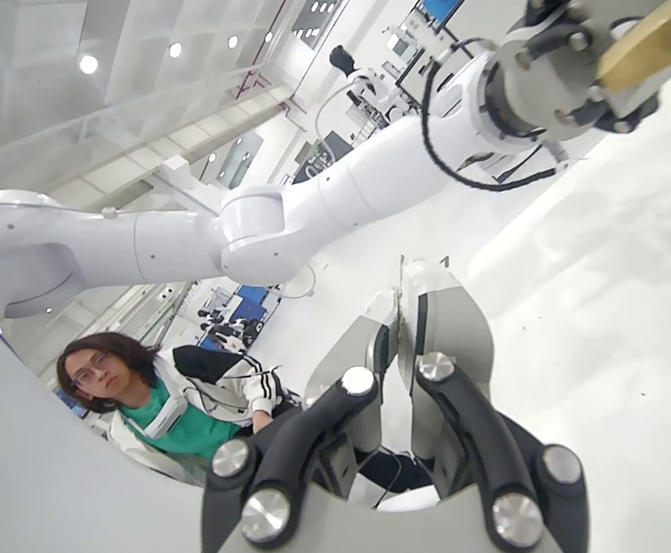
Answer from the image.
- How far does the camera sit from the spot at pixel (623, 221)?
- approx. 30.1 cm
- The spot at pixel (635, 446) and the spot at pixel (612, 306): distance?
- approx. 12.0 cm
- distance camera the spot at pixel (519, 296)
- approx. 37.7 cm
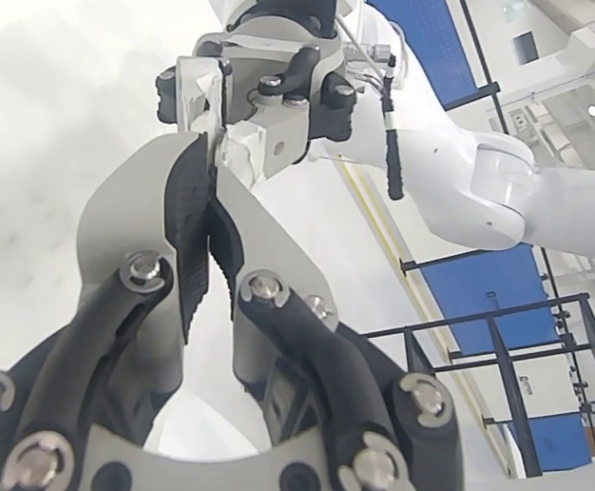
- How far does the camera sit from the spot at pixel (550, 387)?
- approx. 486.3 cm
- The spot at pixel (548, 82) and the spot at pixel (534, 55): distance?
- approx. 51.4 cm
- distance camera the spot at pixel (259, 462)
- approx. 6.8 cm
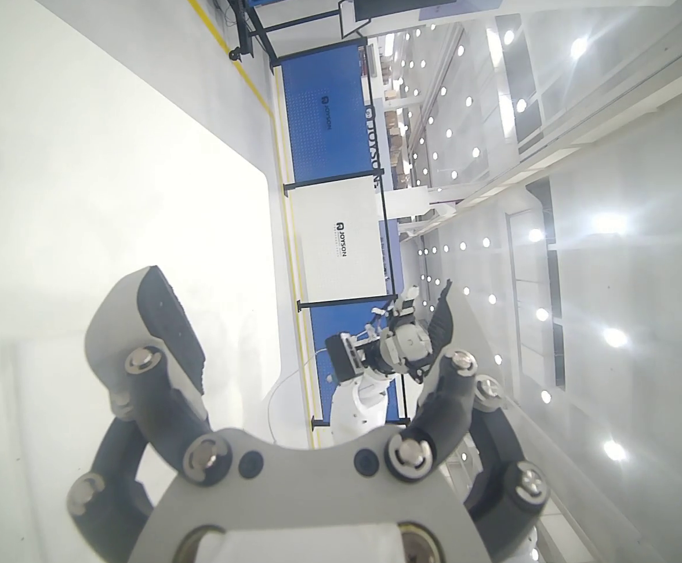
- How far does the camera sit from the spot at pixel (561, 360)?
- approx. 521.8 cm
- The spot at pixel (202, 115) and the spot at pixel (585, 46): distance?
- approx. 518.5 cm
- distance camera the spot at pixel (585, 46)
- approx. 355.7 cm
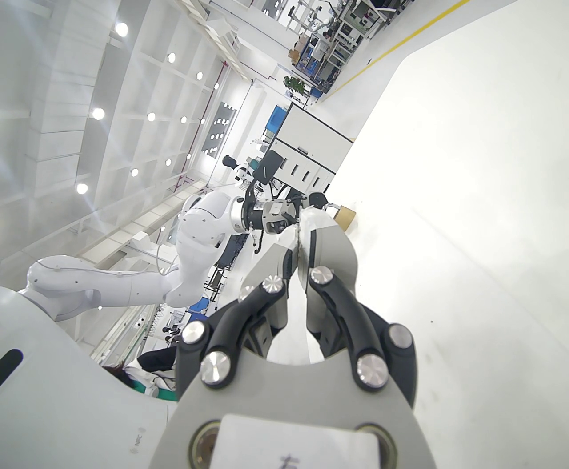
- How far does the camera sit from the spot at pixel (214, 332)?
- approx. 7.1 cm
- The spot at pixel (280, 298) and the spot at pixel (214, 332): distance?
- approx. 2.6 cm
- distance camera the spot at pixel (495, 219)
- approx. 17.7 cm
